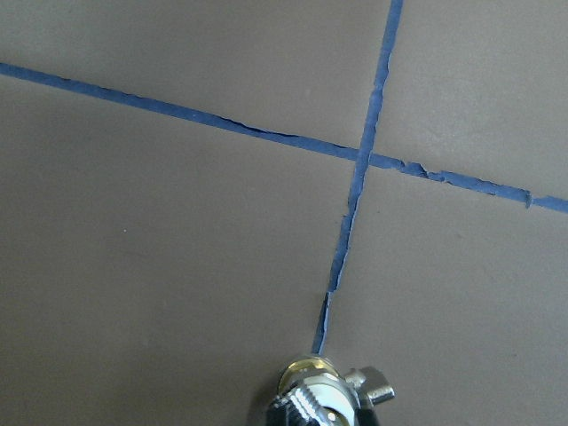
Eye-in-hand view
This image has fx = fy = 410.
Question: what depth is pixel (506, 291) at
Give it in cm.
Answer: 29.1

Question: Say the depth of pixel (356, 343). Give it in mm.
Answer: 283

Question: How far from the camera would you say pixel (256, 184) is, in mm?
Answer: 311

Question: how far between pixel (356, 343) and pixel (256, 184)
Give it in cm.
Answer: 13.5

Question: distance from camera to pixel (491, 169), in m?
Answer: 0.312

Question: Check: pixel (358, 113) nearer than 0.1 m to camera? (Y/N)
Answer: N.

